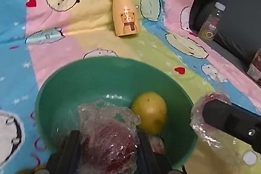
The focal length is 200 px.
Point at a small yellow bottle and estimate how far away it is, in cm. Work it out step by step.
Pixel: (125, 11)
Edges: (112, 13), (136, 8)
Span in the image = √((136 − 112)² + (13 − 8)²) = 25 px
True span ≈ 6.6 cm
Distance = focal length × true span ÷ span in the image = 200 × 6.6 ÷ 25 = 52.8 cm
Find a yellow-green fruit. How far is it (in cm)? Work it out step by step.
Pixel: (149, 112)
Edges: (142, 93), (161, 131)
Span in the image = √((161 − 142)² + (131 − 93)²) = 42 px
True span ≈ 6.4 cm
Distance = focal length × true span ÷ span in the image = 200 × 6.4 ÷ 42 = 30.5 cm
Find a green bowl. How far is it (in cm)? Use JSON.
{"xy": [58, 102], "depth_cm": 27.8}
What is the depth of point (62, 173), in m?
0.079
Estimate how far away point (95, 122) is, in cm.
11.6
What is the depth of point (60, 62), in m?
0.404
